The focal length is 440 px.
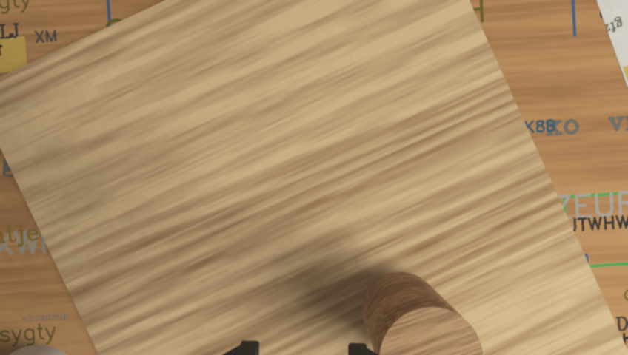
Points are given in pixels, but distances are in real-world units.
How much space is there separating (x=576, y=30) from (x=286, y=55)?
0.530 feet

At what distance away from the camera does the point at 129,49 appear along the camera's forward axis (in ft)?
0.79

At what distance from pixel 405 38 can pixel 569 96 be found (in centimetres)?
9.7

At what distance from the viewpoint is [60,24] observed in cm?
24.1

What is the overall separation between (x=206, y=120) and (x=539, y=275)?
203 millimetres

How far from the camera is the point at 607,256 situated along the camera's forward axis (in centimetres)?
24.5

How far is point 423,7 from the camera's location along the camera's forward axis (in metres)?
0.24

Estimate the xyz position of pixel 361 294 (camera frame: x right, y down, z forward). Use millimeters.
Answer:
(27, 65, 243)

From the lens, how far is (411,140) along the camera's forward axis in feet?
0.79

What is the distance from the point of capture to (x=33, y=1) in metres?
0.24

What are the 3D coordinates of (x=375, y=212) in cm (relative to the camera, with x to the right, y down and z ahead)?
(3.4, 1.9, 24.2)

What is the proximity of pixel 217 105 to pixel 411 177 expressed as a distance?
114mm

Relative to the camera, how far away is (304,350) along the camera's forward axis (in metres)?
0.24

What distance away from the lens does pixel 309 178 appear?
0.793 ft

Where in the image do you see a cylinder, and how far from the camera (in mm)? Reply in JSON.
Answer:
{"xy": [415, 319], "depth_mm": 181}
